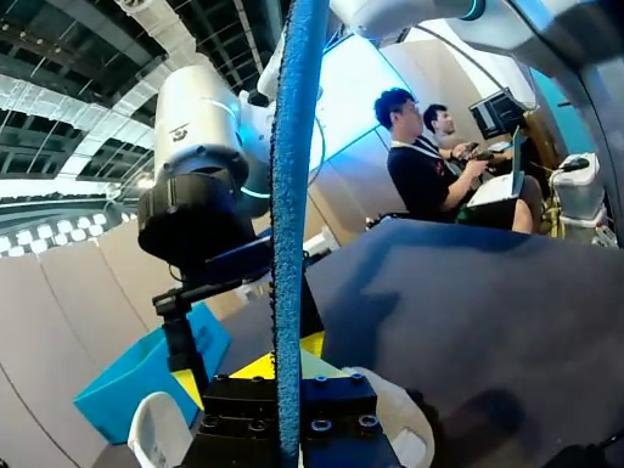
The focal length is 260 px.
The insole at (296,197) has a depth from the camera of 5 centimetres.
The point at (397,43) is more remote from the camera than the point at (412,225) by 121 centimetres.
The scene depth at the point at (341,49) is 147 centimetres.
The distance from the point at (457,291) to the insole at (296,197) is 35 centimetres.
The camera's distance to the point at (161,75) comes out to 424 centimetres.
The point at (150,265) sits 218 centimetres from the camera.
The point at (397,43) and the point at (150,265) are 331 centimetres apart.
